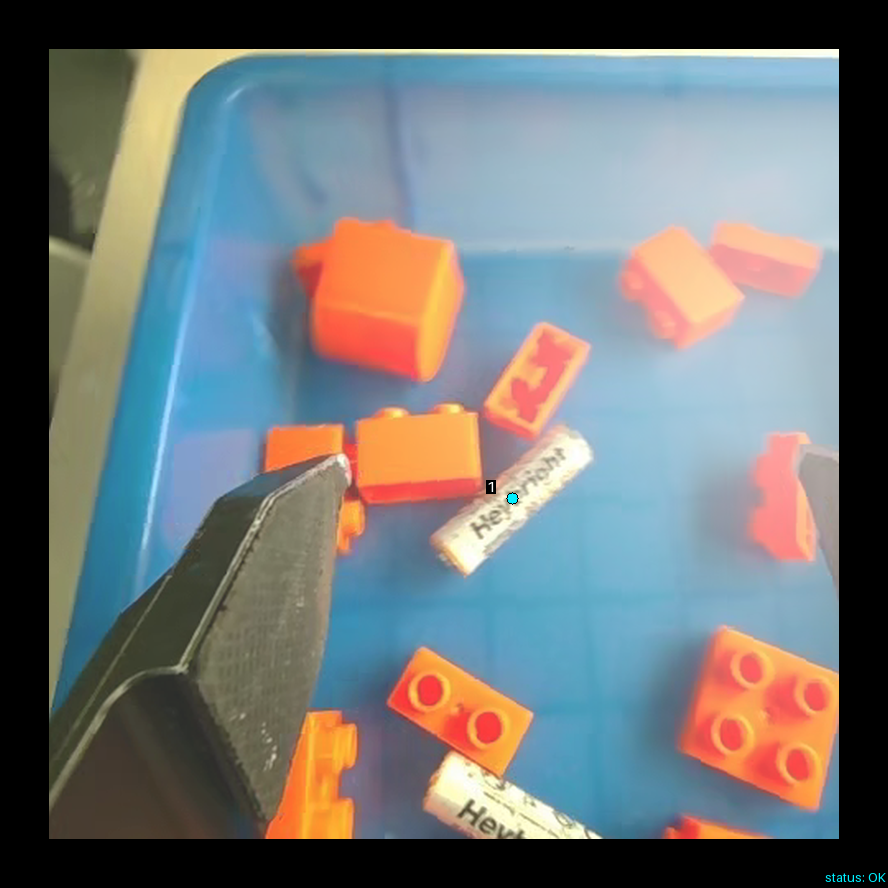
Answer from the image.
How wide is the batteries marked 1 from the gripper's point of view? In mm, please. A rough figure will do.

roughly 13 mm

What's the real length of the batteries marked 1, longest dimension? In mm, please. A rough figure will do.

around 48 mm

